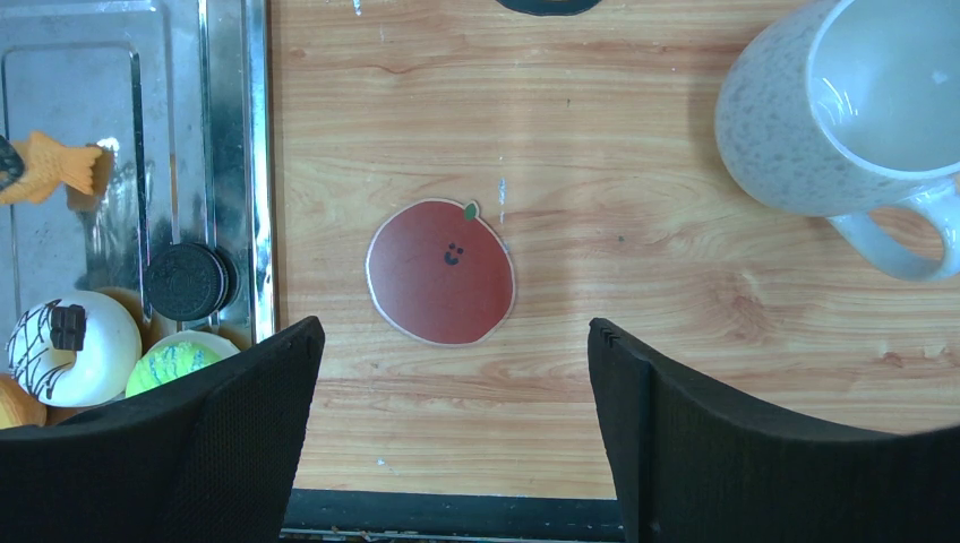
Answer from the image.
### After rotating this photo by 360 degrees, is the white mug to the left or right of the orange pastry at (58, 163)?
Right.

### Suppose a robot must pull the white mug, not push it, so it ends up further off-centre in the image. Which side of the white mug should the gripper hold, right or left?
Right.

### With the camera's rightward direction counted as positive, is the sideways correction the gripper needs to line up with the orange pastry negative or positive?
Negative.

